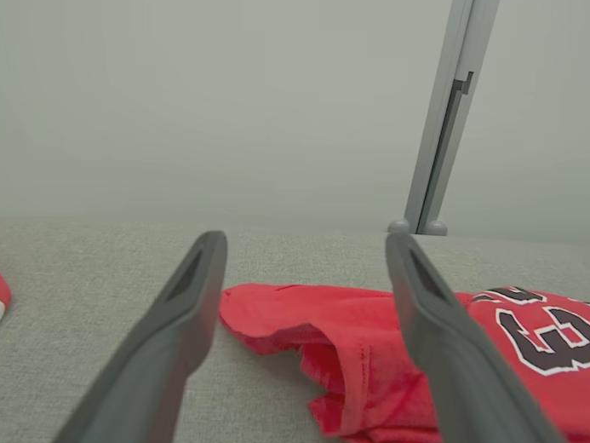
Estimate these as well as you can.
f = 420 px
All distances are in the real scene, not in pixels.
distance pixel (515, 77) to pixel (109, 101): 63 cm
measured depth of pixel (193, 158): 68 cm
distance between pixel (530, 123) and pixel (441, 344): 71 cm
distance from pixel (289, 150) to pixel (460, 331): 62 cm
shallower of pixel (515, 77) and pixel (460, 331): pixel (460, 331)
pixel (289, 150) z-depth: 68 cm
